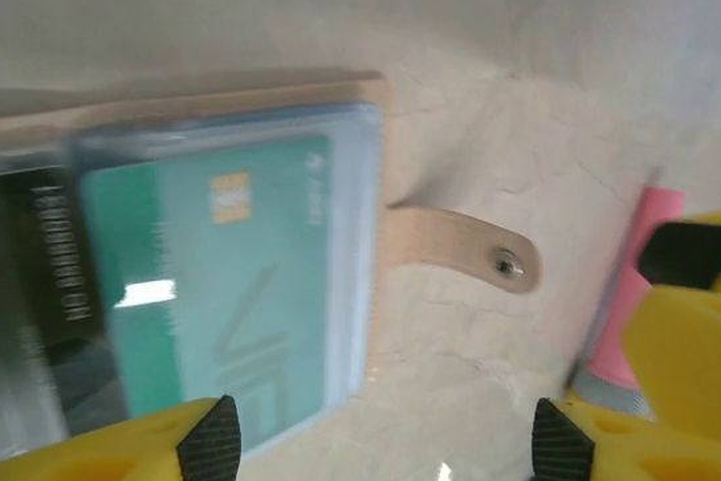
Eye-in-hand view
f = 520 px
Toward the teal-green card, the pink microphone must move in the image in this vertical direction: up.
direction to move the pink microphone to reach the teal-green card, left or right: left
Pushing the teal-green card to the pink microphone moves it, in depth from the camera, farther
